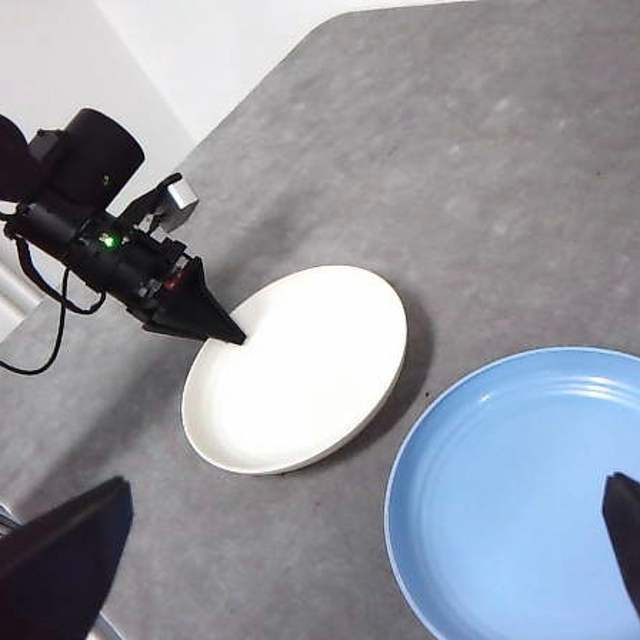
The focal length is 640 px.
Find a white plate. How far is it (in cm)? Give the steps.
Pixel: (306, 365)
Edges: (207, 460), (386, 281)
Span in the image = √((386 − 207)² + (460 − 281)²) = 253 px
Physical span ≈ 19.4 cm
Distance from the camera = focal length × physical span / span in the image = 640 × 19.4 / 253 = 49.1 cm
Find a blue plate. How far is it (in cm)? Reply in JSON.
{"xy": [570, 506], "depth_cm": 37.1}
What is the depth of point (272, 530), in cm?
45.0
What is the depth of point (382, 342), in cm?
49.2
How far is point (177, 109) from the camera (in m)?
1.46
